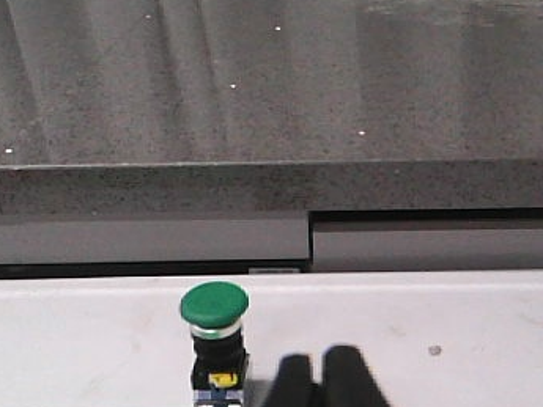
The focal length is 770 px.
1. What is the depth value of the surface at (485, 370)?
48 centimetres.
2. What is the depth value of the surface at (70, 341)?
54 centimetres.
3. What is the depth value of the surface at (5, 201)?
58 centimetres.
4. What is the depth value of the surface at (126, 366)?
51 centimetres.
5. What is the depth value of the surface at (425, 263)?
59 centimetres.
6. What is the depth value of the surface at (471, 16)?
87 centimetres.
